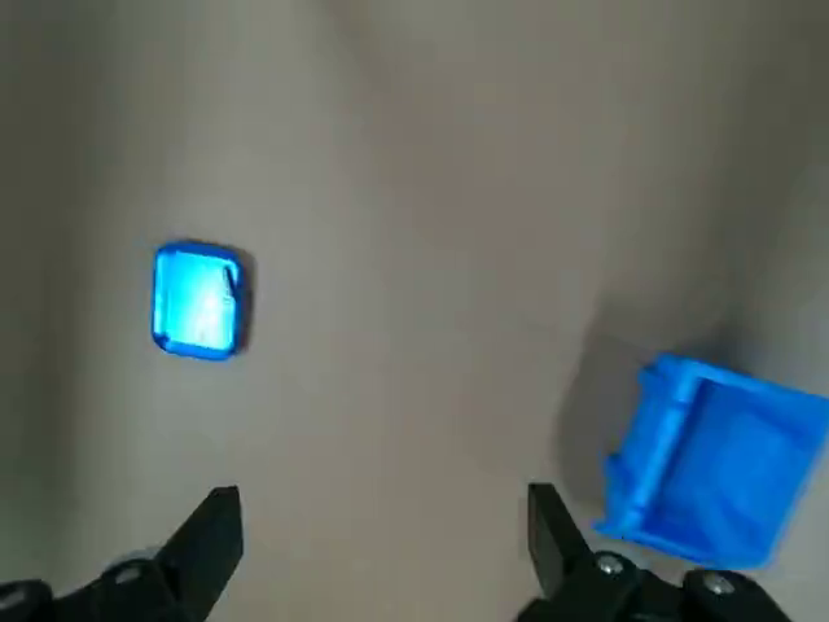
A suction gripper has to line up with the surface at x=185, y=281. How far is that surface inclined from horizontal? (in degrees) ~1 deg
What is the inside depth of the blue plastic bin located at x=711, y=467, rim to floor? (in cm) ~7.7cm
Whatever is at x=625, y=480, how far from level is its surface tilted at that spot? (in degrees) ~84 deg
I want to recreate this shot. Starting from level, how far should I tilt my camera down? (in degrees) ~78 deg
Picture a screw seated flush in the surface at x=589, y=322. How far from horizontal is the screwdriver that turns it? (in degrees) ~90 deg
